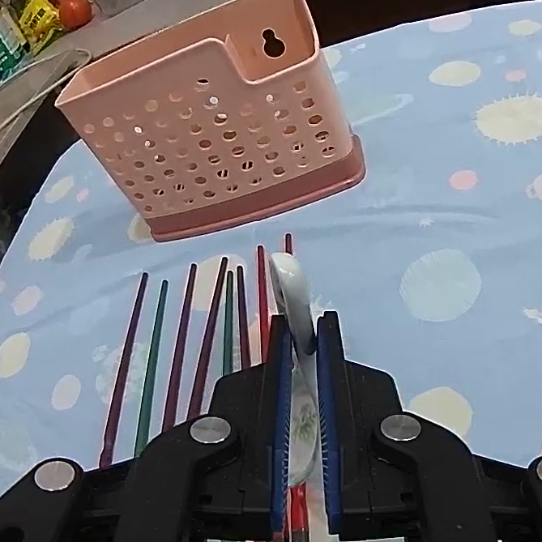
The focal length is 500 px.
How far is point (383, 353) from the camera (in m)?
0.265
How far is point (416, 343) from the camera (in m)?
0.262
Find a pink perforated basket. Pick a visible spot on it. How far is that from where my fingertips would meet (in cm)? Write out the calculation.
Where the fingertips would meet: at (309, 346), depth ≈ 12.9 cm
Pink perforated basket: at (218, 121), depth ≈ 32.8 cm
Forward = object depth − fingertip depth = 32.8 − 12.9 = 19.9 cm
Right of the fingertips ≈ -5.9 cm
Down from the fingertips ≈ -9.3 cm
Straight-line distance = √(forward² + right² + down²) = √(19.9² + (-5.9)² + (-9.3)²) = 22.7 cm
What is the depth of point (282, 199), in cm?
37.5
